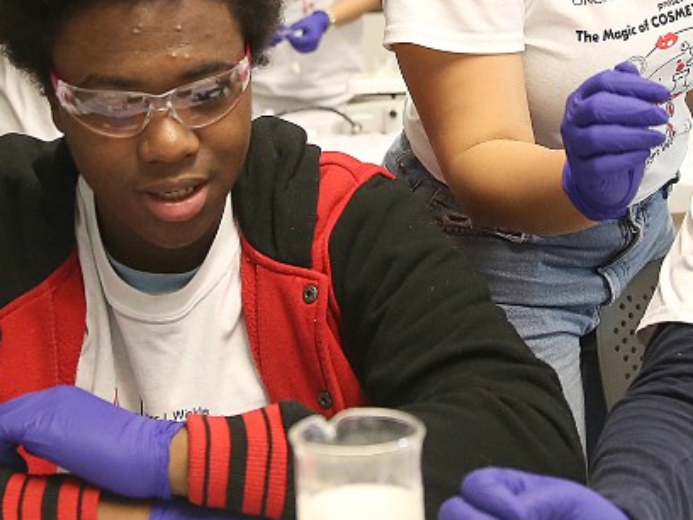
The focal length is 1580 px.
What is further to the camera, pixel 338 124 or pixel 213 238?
pixel 338 124

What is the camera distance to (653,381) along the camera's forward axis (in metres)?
1.30

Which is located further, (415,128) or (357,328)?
(415,128)

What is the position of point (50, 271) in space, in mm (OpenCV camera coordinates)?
(-260, 10, 1391)

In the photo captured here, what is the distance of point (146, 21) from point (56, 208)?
22cm

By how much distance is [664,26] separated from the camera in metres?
1.62

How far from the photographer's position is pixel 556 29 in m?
1.58

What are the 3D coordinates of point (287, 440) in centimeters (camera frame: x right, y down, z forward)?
(-4, 13, 117)

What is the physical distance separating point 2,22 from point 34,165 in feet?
0.47

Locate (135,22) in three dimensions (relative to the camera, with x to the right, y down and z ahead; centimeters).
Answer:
(-17, -19, 129)

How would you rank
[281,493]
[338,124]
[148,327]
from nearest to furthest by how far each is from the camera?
[281,493] → [148,327] → [338,124]

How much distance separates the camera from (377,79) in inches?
164

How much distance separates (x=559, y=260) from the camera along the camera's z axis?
5.34ft

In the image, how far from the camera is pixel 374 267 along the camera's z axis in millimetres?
1349

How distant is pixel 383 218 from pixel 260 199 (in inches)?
4.3

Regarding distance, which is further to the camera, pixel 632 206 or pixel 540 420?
pixel 632 206

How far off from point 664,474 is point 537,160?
366mm

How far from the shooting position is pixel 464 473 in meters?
1.19

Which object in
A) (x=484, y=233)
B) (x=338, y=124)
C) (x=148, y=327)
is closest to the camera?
(x=148, y=327)

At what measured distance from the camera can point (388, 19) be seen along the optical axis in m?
1.53

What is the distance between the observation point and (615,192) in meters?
1.31

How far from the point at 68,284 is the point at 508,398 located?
404 millimetres

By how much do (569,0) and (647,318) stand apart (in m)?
0.37
